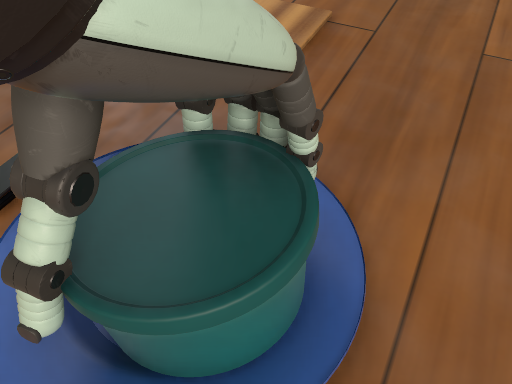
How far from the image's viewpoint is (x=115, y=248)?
0.181 m

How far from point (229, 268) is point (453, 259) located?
149 millimetres

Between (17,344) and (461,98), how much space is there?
347mm

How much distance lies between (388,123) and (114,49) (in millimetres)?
281

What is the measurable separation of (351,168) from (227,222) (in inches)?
5.80

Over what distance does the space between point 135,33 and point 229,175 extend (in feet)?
0.382

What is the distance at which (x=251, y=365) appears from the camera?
196mm

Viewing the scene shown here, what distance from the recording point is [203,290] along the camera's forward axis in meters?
0.161

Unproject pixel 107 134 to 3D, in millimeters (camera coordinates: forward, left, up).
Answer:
(334, 108, 42)

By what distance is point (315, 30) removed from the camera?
439 mm

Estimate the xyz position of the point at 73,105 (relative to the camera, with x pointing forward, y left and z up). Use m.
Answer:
(0.142, 0.056, 0.027)

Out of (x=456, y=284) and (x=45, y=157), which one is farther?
(x=456, y=284)

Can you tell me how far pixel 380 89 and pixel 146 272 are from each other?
0.904ft

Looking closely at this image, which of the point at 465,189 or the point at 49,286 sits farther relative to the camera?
the point at 465,189

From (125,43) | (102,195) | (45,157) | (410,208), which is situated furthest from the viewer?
(410,208)

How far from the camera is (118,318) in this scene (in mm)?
154

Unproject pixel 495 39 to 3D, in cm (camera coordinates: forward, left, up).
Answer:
(43.8, -22.9, 14.6)

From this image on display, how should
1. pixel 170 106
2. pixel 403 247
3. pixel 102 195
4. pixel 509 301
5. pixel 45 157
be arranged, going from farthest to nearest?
pixel 170 106 → pixel 403 247 → pixel 509 301 → pixel 102 195 → pixel 45 157

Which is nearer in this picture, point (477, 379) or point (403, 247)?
point (477, 379)

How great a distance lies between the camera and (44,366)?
19.5cm

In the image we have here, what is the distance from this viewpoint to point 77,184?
0.505ft

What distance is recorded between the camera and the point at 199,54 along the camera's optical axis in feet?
0.361

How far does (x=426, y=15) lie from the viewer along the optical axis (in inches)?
18.69
